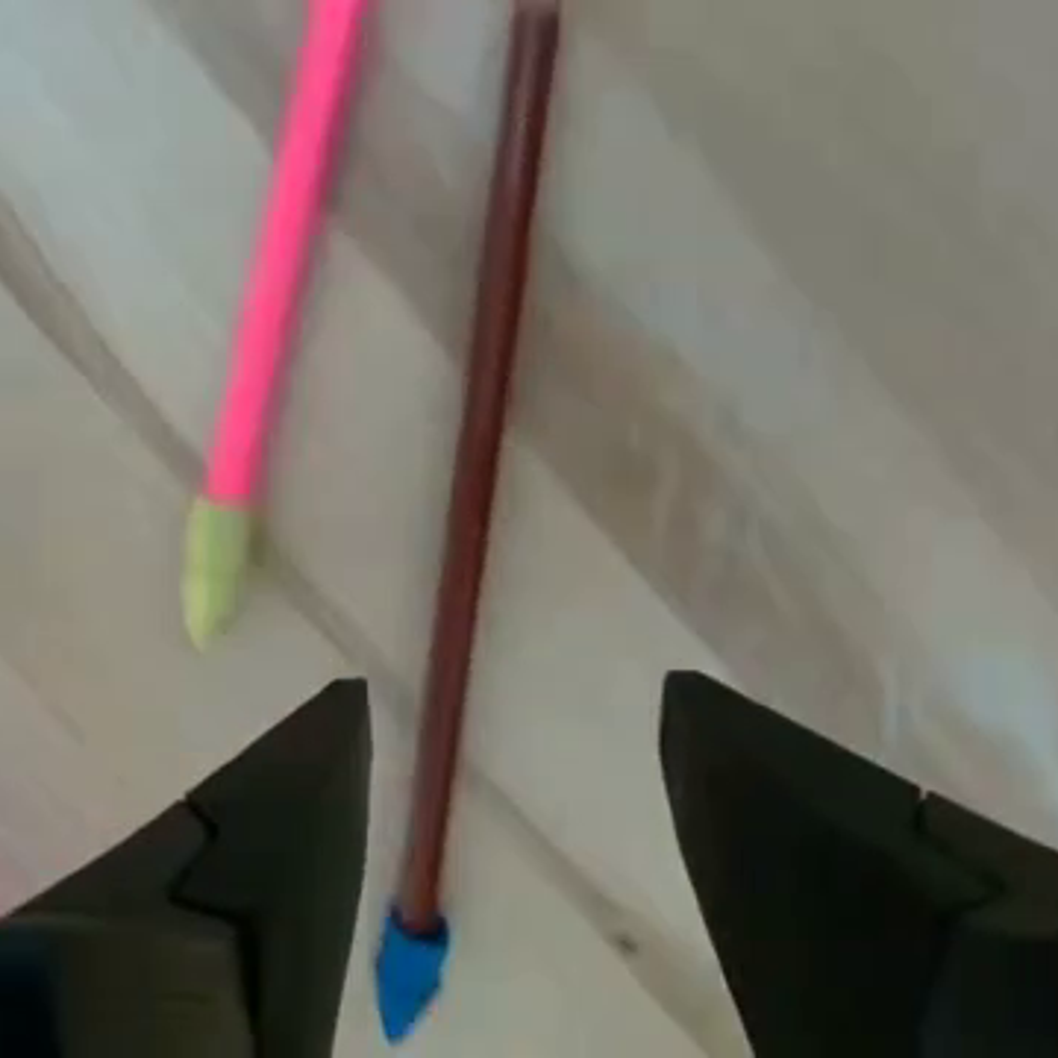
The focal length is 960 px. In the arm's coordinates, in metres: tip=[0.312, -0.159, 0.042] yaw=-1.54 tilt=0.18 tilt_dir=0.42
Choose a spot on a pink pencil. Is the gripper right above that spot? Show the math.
Pink pencil: pixel (274, 295)
Where the gripper would land: (504, 596)
Offset right in the image ≈ -0.037 m
Offset up in the image ≈ 0.049 m
Image right, in the arm's axes = (cos(yaw), sin(yaw)) = (cos(-1.54), sin(-1.54)) = (0.031, -1.000)
Image up, in the arm's axes = (-sin(yaw), cos(yaw)) = (1.000, 0.031)
Move = offset right × image right + offset up × image up = -0.037 × (0.031, -1.000) + 0.049 × (1.000, 0.031) = (0.048, 0.039) m
New position = tip + move = (0.312, -0.159) + (0.048, 0.039) = (0.360, -0.120) m
Length of the move = √(0.048² + 0.039²) = 0.062 m
Lined up (within 0.02 m)? 0.062 ≥ 0.02, so no
